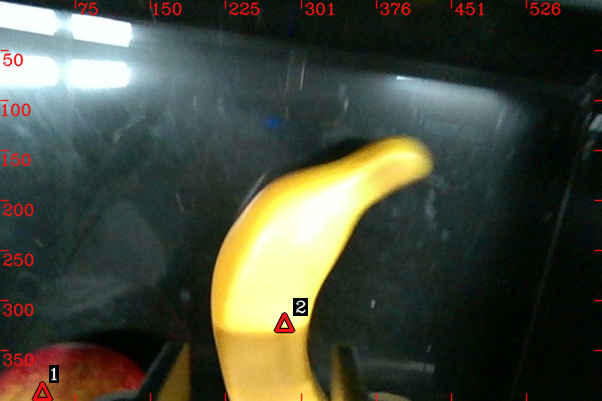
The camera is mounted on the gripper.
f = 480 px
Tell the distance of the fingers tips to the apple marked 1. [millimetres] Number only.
75
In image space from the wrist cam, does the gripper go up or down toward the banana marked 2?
up
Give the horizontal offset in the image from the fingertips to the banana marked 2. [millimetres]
9 right
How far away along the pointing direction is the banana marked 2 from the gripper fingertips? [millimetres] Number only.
11
